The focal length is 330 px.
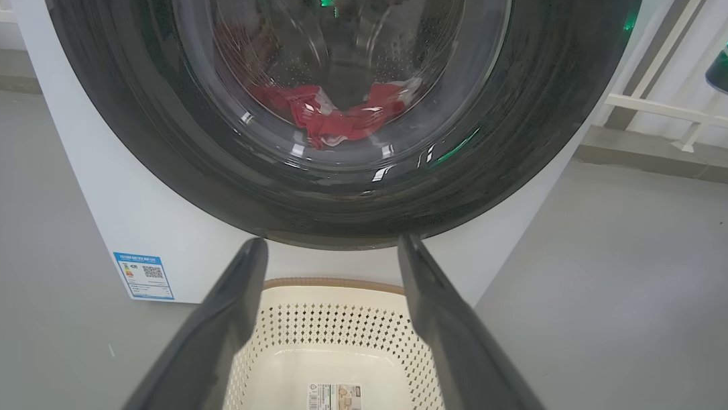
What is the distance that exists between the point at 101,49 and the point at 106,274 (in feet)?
1.35

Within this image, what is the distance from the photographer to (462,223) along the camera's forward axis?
39.1cm

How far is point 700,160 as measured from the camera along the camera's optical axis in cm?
133.9

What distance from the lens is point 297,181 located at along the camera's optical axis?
37.1 cm

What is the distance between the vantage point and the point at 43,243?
51.8cm

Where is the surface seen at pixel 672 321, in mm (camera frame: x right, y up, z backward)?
(693, -261, -742)

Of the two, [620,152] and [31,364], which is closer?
[31,364]

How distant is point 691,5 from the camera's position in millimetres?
1093

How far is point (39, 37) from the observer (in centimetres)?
26.6

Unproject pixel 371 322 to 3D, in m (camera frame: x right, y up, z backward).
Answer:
(0.011, -0.180, -0.498)

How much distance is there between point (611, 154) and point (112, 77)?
1531mm

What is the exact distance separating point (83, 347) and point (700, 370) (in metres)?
1.10

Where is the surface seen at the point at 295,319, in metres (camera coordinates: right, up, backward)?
(-0.102, -0.170, -0.475)

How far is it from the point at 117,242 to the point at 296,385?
31.6 centimetres

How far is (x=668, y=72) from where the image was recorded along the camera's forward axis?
3.948 feet

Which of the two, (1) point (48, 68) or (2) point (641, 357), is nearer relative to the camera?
(1) point (48, 68)

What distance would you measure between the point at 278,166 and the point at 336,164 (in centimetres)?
6.8

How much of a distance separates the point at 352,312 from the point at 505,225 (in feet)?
0.80

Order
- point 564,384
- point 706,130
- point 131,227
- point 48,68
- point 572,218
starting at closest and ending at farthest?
point 48,68
point 131,227
point 564,384
point 572,218
point 706,130

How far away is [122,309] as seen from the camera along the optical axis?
0.47 meters

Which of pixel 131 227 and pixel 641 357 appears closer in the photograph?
pixel 131 227

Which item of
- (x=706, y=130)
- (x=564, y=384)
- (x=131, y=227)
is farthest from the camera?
(x=706, y=130)

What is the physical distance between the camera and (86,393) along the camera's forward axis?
37.7 centimetres
